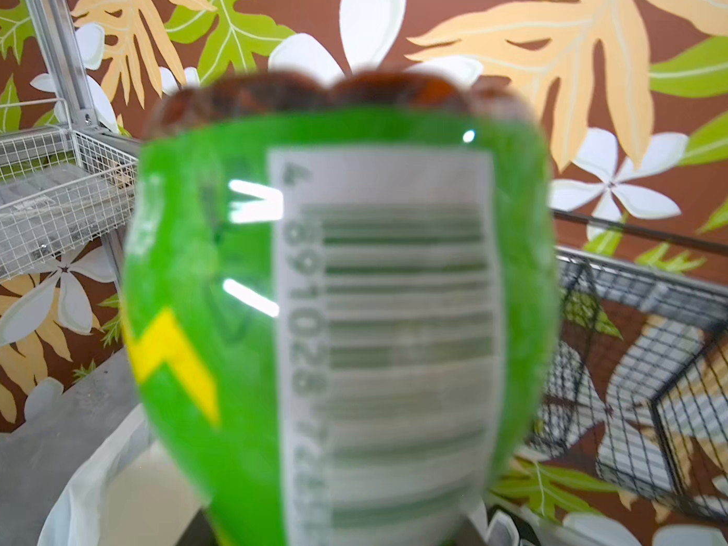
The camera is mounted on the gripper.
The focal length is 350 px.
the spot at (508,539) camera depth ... 50.2 cm.
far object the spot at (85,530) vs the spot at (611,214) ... The spot at (611,214).
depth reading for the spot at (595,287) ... 35.3 cm.
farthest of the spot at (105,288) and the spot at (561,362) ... The spot at (105,288).
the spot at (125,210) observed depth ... 48.0 cm.
